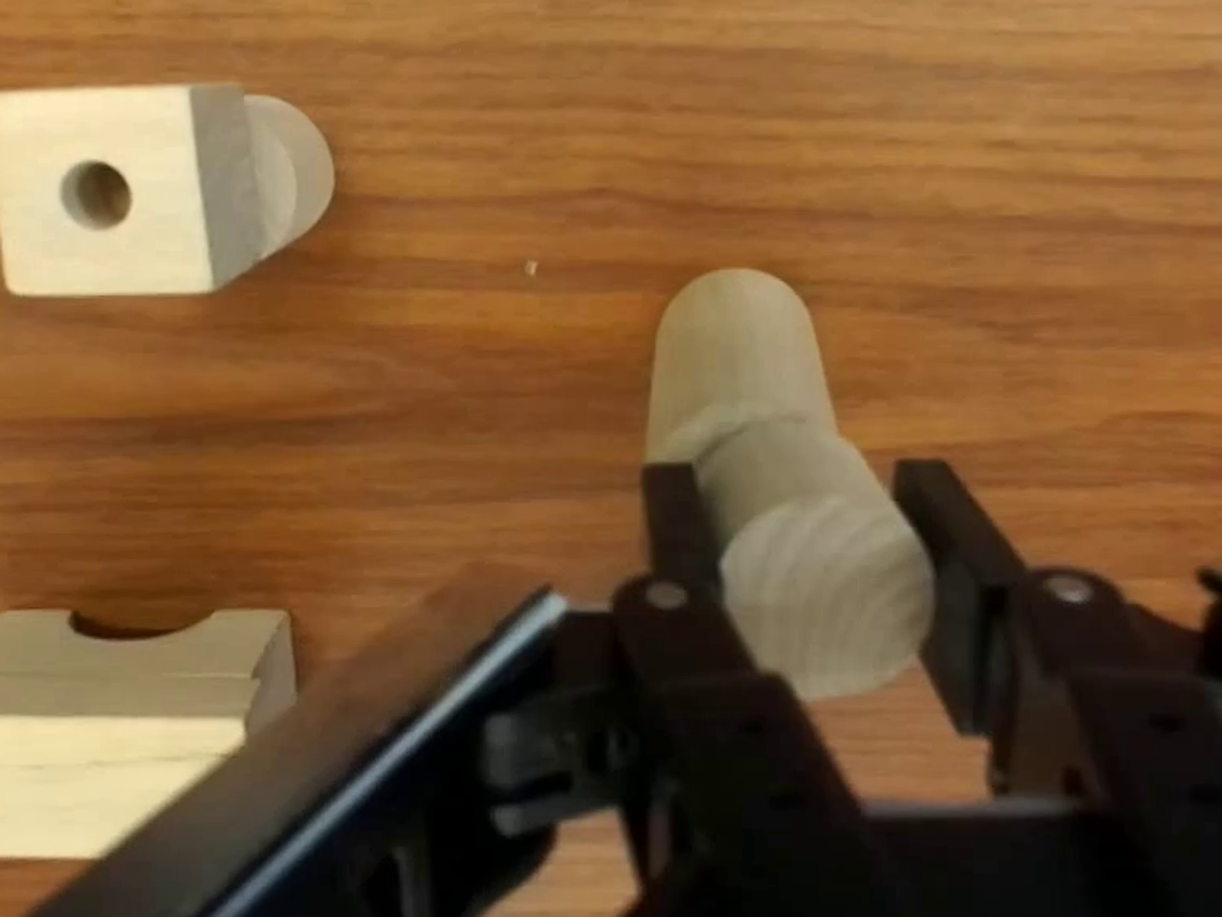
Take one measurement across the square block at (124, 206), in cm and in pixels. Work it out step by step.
Real size ≈ 3.0 cm
Opposite edges: (121, 86), (127, 292)
Size in pixels = sqrt((127 - 121)^2 + (292 - 86)^2) = 206 px
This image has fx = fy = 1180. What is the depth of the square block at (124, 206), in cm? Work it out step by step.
Distance = focal length * real size / size in pixels = 1180 * 3.0 / 206 = 17.2 cm
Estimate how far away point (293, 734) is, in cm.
10.3
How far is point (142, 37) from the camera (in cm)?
22.4
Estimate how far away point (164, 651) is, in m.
0.238
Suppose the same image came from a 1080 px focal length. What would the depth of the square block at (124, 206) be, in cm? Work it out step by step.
Distance = focal length * real size / size in pixels = 1080 * 3.0 / 206 = 15.7 cm
